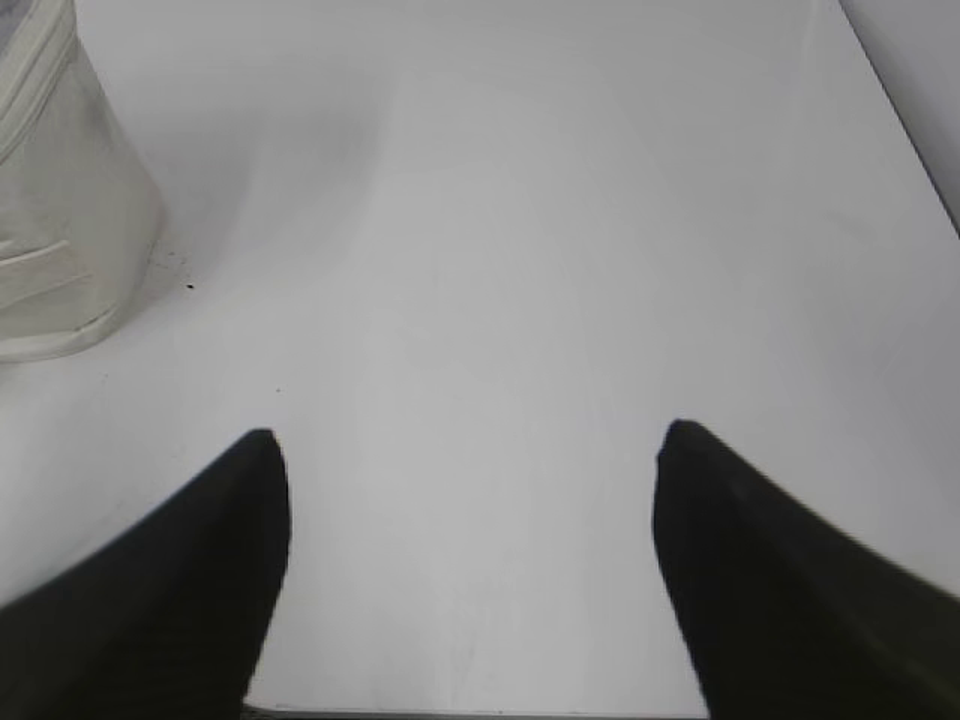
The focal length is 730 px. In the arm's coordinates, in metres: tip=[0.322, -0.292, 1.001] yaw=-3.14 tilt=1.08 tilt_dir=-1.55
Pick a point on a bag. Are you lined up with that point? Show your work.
Bag: pixel (68, 225)
Going straight down, the gripper lands: below the image
Error right in the image ≈ -0.185 m
Error up in the image ≈ 0.193 m
Image right, in the arm's axes = (cos(yaw), sin(yaw)) = (cos(-3.14), sin(-3.14)) = (-1.000, -0.002)
Image up, in the arm's axes = (-sin(yaw), cos(yaw)) = (0.002, -1.000)
Move = error right * image right + error up * image up = -0.185 * (-1.000, -0.002) + 0.193 * (0.002, -1.000) = (0.185, -0.193) m
Target = tip + move = (0.322, -0.292) + (0.185, -0.193) = (0.507, -0.485) m
Distance to move = sqrt(0.185^2 + (-0.193)^2) = 0.267 m
Lined up (within 0.02 m)? 0.267 >= 0.02, so no
